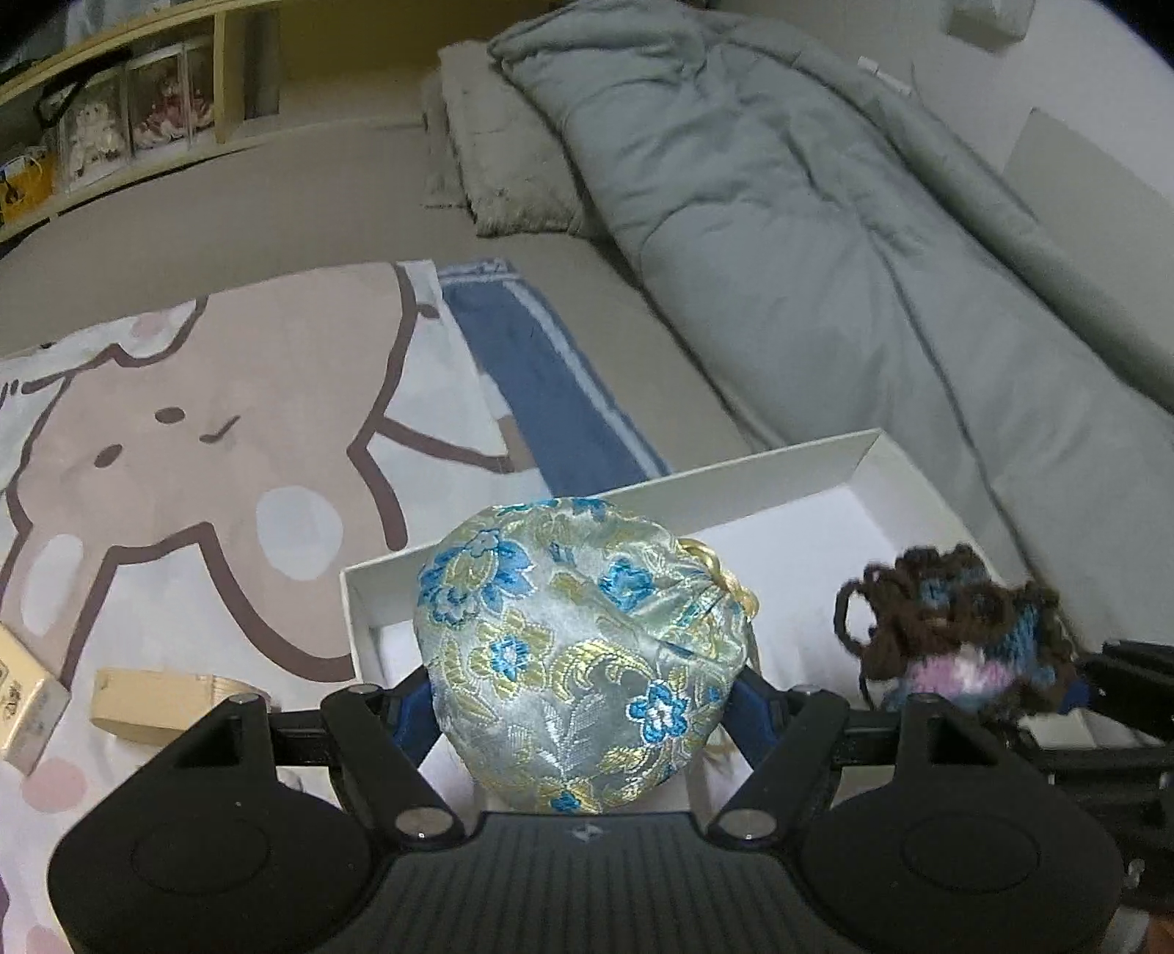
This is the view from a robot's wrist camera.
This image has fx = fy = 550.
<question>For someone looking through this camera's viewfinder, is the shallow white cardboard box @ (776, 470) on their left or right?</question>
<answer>right</answer>
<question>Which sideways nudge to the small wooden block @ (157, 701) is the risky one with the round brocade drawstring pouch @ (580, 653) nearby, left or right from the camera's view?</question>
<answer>right</answer>
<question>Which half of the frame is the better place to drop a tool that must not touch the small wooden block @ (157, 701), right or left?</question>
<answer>right</answer>
